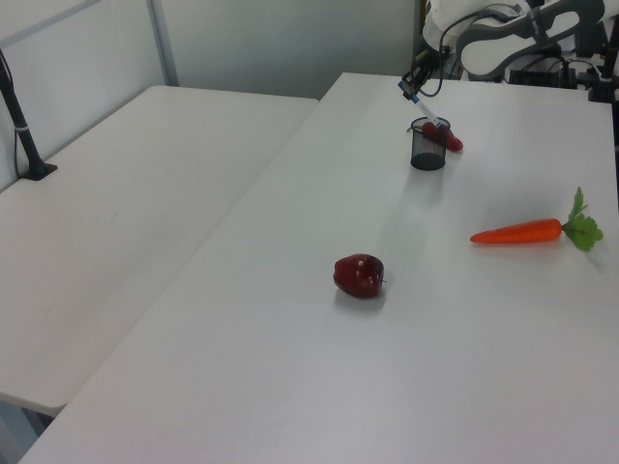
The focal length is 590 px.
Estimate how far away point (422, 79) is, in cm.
129.2
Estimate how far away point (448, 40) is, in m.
1.162
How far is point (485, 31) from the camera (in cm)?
102.9
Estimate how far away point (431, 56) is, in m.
1.216
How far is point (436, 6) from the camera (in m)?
1.152
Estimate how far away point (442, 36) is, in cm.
115.9
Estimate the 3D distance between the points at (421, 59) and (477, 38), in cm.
21.0
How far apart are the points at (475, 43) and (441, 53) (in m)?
0.172
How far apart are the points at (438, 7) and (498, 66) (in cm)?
18.7
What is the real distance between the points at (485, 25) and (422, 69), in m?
0.222
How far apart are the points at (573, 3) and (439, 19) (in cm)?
27.3
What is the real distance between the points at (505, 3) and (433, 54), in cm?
17.9
